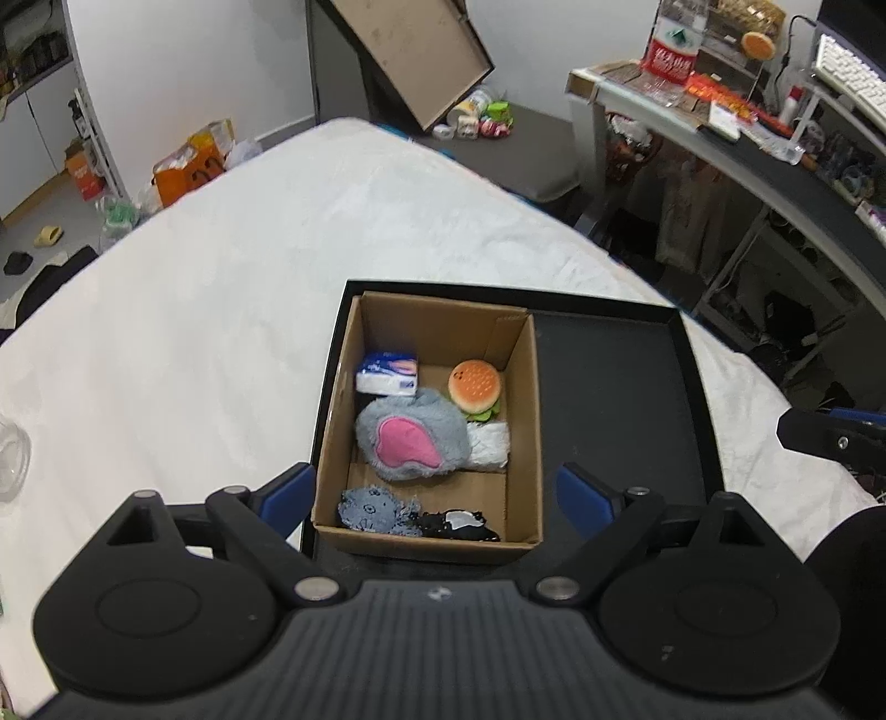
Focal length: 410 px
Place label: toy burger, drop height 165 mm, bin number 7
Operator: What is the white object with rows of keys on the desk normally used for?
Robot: It is a keyboard, normally used for typing on a computer.
Operator: Check whether the tissue pack at (386,375) measures more than 10 centimetres from side to side. Yes or no?
Robot: no
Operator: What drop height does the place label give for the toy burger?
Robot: The label gives a drop height of 165 mm.
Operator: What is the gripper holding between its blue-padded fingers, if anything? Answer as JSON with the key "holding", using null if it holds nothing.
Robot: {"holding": null}
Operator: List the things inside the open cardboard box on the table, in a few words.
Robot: Blue-and-white pack, toy burger, grey-and-pink plush, white packet, blue-grey fabric item, black-and-white item
